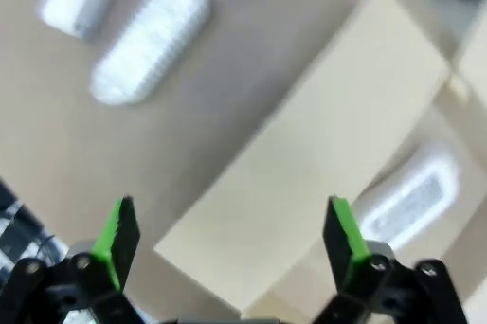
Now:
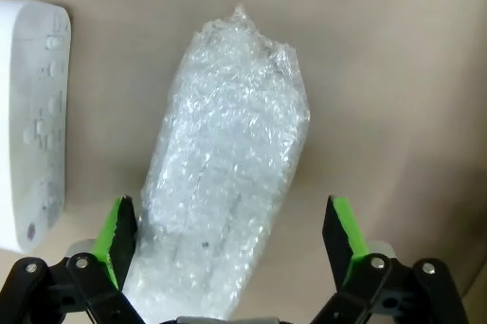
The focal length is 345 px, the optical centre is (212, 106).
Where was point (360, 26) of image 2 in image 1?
[259, 3]
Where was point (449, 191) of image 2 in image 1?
hidden
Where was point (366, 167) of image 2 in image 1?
[242, 70]
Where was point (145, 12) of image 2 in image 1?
out of view
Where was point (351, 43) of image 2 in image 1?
[252, 8]
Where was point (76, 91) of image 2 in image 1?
out of view
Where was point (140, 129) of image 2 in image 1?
hidden
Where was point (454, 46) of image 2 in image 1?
[313, 30]
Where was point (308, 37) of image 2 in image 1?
out of view
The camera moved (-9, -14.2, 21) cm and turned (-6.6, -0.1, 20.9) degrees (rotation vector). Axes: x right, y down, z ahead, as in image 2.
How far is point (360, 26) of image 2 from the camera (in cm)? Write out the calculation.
Match in image 1: (259, 3)
Lens distortion: too large to triangulate
Depth: about 19.5 cm
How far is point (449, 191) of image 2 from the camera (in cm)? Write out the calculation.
Match in image 1: hidden, so can't triangulate
Depth: about 20.9 cm
